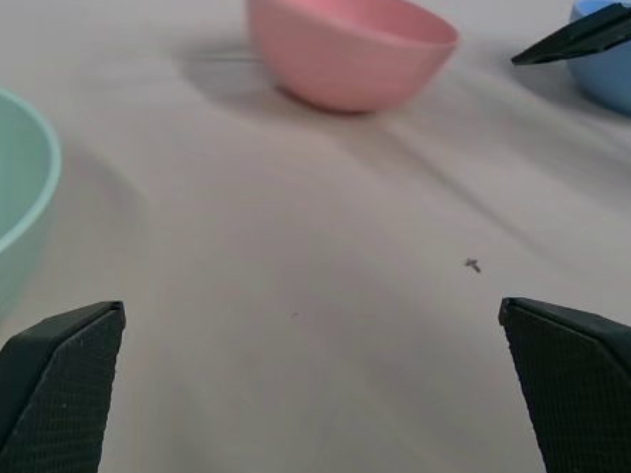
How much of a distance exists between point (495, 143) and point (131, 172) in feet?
0.748

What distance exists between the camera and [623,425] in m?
0.072

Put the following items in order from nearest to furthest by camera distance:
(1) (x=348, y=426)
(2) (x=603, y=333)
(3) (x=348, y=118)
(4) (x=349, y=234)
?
1. (2) (x=603, y=333)
2. (1) (x=348, y=426)
3. (4) (x=349, y=234)
4. (3) (x=348, y=118)

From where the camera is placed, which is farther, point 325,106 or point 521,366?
point 325,106

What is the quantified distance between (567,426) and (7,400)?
0.252ft

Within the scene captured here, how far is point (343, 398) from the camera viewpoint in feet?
0.585

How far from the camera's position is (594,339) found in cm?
8.0

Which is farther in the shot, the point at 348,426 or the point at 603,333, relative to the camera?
the point at 348,426

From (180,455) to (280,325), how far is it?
2.47 inches

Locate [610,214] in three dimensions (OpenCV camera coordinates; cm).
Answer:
(16.3, -1.2, 32.5)

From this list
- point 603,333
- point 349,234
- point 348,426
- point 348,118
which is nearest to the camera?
point 603,333

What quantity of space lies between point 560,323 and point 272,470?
0.321 ft

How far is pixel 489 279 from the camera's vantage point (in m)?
0.250

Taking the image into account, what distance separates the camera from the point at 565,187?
337 millimetres

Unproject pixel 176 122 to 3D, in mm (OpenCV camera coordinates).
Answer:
(-74, -61, 296)

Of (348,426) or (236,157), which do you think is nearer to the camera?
(348,426)

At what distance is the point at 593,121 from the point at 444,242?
0.232m

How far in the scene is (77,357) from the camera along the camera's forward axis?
0.247 ft

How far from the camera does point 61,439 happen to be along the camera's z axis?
0.068 m

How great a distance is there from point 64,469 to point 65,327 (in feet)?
0.064

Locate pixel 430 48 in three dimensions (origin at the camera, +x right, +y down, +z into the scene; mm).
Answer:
(63, -104, 322)

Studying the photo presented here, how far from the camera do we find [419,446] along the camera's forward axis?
0.546ft

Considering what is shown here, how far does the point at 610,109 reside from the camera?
1.494ft
